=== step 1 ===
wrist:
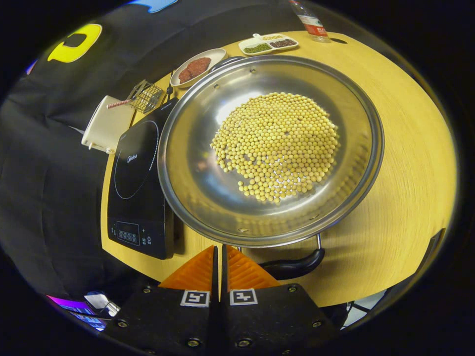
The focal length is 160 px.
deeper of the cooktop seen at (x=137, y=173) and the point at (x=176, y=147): The cooktop seen at (x=137, y=173).
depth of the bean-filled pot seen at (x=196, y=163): 0.211 m.
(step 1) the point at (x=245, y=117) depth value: 0.214 m.
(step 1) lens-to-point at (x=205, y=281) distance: 0.082 m.
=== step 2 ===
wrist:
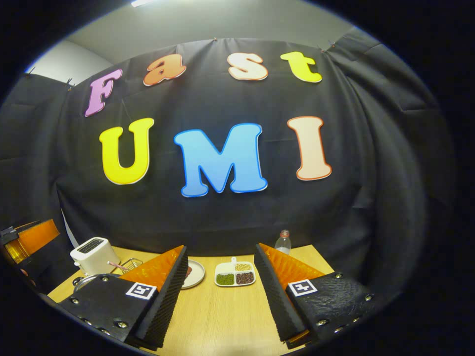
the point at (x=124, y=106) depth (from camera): 0.504 m.
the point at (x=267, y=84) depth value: 0.512 m.
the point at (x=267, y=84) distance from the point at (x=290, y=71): 0.152 m.
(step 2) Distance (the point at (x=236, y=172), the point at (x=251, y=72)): 0.462 m.
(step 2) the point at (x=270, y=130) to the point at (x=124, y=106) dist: 0.640 m.
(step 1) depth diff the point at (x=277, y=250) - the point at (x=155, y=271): -0.060 m.
